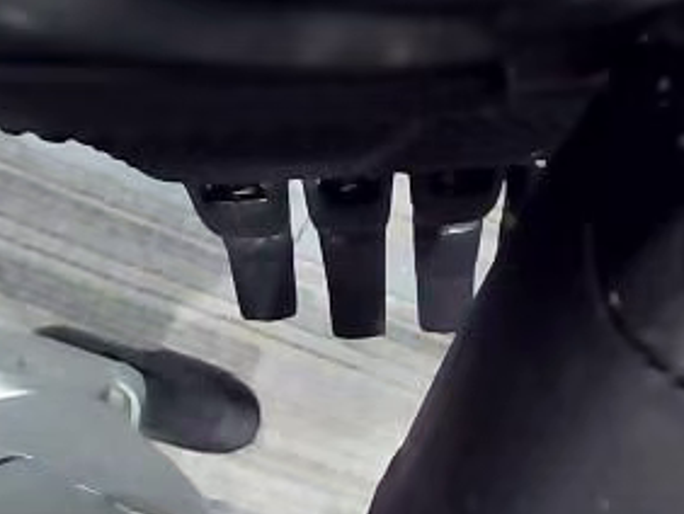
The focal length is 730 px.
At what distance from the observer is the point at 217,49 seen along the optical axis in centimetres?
6.5

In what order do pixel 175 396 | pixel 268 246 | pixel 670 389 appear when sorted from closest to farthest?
pixel 670 389 → pixel 268 246 → pixel 175 396

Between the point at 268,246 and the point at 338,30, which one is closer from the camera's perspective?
the point at 338,30

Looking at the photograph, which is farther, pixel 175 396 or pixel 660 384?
pixel 175 396

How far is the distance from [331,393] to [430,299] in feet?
1.577

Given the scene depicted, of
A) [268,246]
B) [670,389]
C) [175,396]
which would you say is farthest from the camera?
[175,396]

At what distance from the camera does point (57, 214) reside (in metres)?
0.593

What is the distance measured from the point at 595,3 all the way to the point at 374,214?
9.4 centimetres

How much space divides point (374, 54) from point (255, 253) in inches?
3.93

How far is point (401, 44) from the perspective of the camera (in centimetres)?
6.2

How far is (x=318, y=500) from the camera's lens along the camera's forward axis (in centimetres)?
63.2

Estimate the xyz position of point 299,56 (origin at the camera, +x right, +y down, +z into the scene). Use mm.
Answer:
(-4, -17, 65)

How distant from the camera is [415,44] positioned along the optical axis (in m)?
0.062

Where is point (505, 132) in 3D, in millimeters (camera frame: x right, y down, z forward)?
(18, -14, 79)

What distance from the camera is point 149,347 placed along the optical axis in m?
0.606

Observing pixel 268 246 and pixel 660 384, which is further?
pixel 268 246

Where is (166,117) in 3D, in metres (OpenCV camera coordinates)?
(-0.018, -0.014, 0.079)

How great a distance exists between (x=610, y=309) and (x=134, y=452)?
0.185 metres

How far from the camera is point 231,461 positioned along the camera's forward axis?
0.620 m

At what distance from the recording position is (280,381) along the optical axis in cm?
62.2

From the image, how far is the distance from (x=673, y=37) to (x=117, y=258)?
0.585m

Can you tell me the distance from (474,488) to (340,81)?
0.038 m

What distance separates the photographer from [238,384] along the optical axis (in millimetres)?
593
